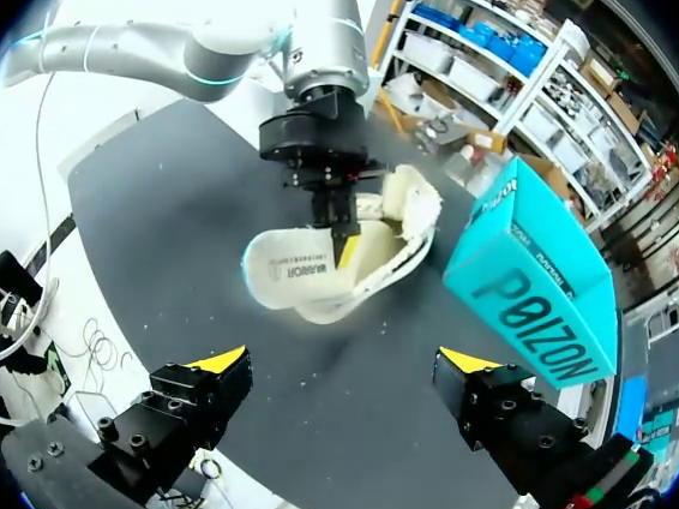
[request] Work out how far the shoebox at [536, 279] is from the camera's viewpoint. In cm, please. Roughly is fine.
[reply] approximately 26cm
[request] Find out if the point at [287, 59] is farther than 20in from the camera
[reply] no
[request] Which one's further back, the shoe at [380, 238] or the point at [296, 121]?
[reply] the shoe at [380, 238]
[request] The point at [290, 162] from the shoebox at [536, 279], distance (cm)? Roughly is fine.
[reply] approximately 33cm
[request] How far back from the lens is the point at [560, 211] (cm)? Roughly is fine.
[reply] approximately 39cm
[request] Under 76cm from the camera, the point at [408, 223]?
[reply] yes
